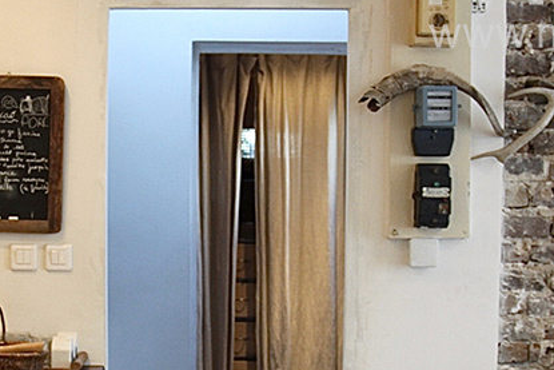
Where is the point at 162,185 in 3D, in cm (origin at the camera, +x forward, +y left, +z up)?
(555, 55, 0)

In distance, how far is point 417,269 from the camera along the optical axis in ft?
12.9

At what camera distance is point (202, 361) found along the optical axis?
6.35m

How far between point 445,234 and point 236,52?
218cm

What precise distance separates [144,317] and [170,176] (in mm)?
682

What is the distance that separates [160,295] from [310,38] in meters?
1.46

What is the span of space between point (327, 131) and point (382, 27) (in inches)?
97.6

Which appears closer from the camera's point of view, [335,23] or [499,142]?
[499,142]

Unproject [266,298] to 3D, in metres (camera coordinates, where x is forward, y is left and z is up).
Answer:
(6.43, 0.06, -0.63)

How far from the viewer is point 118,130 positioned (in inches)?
218

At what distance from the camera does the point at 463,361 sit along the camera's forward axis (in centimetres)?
393

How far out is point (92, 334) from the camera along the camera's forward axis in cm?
390

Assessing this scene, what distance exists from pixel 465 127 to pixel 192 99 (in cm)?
200

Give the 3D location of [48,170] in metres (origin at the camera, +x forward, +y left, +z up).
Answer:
(3.88, 0.76, 0.05)

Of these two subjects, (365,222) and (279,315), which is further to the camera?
(279,315)

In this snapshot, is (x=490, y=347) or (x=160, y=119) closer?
(x=490, y=347)

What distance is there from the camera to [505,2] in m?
3.96

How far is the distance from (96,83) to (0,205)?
52 cm

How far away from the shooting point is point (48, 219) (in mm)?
3869

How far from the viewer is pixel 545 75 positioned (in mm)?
3979

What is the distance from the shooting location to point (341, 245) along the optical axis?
21.0ft
